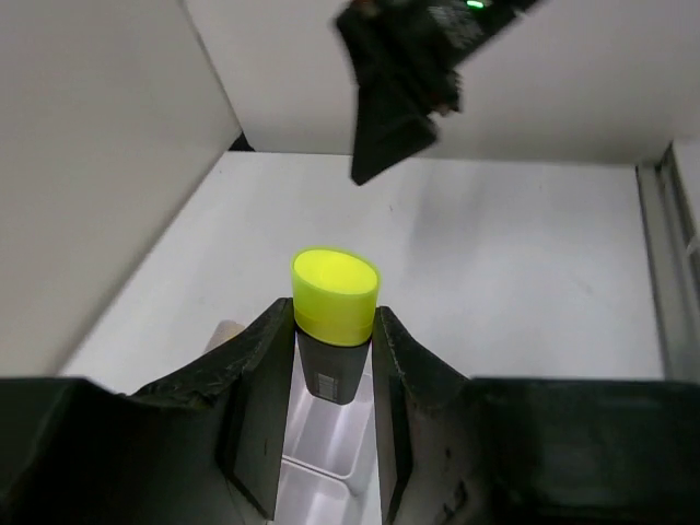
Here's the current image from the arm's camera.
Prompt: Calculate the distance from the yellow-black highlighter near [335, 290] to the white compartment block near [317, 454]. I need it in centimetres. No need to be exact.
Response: 36 cm

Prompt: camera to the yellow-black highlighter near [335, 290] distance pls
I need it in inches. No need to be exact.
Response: 5 in

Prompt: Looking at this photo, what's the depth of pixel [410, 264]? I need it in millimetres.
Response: 573 mm

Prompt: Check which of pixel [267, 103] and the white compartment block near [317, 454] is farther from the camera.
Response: pixel [267, 103]

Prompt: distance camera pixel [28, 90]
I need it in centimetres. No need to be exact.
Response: 49 cm

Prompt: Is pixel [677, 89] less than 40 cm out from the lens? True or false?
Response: false

